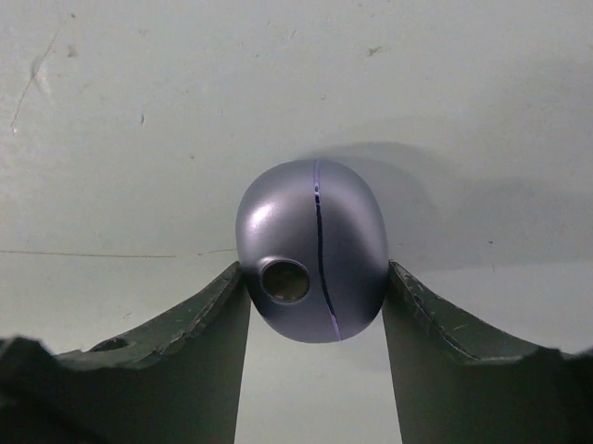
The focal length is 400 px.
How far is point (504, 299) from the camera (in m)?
0.162
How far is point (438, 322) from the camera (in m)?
0.087
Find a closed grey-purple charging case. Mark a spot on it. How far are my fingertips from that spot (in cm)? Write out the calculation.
Where the fingertips would meet: pixel (316, 269), depth ≈ 14.9 cm
Closed grey-purple charging case: pixel (311, 251), depth ≈ 12.0 cm
Ahead = object depth − fingertip depth = 12.0 − 14.9 = -2.9 cm
Right of the fingertips ≈ -0.1 cm
Down from the fingertips ≈ -0.9 cm
Distance = √(ahead² + right² + down²) = √((-2.9)² + (-0.1)² + (-0.9)²) = 3.0 cm
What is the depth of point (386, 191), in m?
0.139
